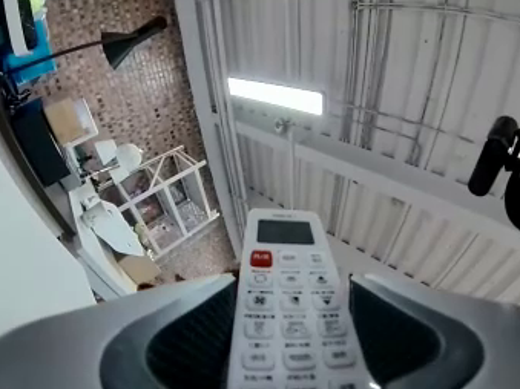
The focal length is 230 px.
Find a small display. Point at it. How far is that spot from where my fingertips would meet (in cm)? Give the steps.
Where the fingertips would meet: pixel (301, 269), depth ~ 11.0 cm
Small display: pixel (284, 235), depth ~ 12.5 cm
Forward = object depth - fingertip depth = 12.5 - 11.0 = 1.5 cm
Right of the fingertips ~ -0.9 cm
Down from the fingertips ~ -1.4 cm
Distance = sqrt(forward**2 + right**2 + down**2) = sqrt(1.5**2 + (-0.9)**2 + (-1.4)**2) = 2.2 cm
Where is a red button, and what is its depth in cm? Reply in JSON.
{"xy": [260, 259], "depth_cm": 11.2}
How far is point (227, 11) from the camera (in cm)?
269.8
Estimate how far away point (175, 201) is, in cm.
337.7
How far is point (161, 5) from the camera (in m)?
2.236
